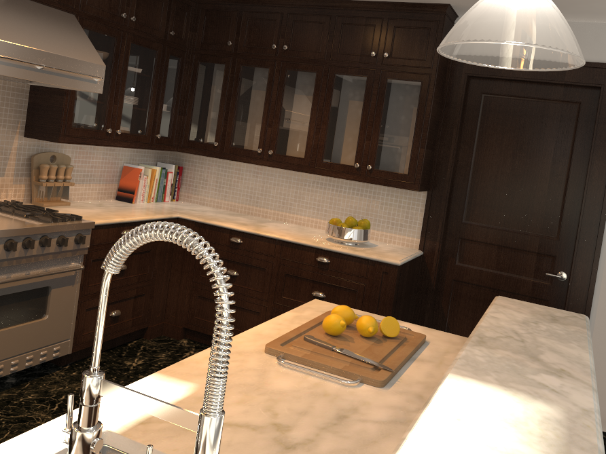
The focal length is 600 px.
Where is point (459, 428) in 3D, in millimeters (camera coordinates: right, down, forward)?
(278, 356, 1099)

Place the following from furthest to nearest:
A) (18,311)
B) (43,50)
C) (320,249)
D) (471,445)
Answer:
(320,249)
(18,311)
(43,50)
(471,445)

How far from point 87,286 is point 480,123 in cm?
283

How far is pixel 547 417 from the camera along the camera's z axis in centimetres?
120

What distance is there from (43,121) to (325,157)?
187 cm

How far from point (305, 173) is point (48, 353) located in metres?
2.17

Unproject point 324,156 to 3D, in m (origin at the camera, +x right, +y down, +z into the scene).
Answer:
(0.15, -0.51, 4.26)

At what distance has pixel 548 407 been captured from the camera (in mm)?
1252

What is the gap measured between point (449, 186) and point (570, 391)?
9.67ft

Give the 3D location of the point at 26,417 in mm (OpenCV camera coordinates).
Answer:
(-1377, 946, 3124)

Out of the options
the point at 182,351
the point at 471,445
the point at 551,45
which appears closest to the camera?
the point at 471,445

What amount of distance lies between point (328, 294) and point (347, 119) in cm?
122

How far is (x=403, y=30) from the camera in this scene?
3.96 meters

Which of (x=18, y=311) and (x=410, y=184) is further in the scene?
(x=410, y=184)

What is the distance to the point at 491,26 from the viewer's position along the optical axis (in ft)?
3.88

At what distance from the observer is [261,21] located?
14.4 ft

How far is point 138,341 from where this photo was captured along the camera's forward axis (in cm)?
434

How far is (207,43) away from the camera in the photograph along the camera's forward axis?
4594 millimetres

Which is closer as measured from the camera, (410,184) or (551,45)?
(551,45)

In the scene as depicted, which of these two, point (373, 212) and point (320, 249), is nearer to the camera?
point (320, 249)

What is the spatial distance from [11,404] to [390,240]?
2582 mm

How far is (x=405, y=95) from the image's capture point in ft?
13.1

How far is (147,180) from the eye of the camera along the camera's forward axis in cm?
469
